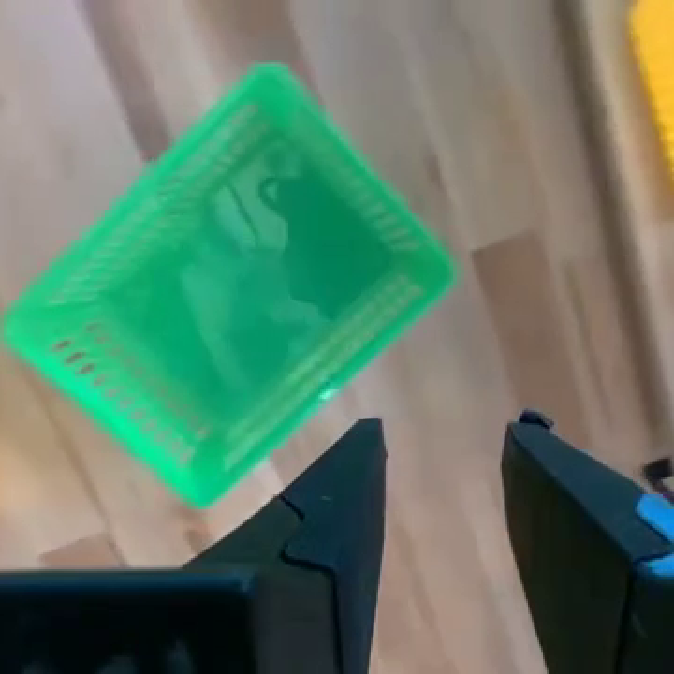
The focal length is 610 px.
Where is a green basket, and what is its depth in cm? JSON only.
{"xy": [259, 268], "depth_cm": 29.6}
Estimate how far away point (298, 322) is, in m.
0.30
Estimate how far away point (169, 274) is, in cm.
29.2
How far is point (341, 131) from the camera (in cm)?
28.8
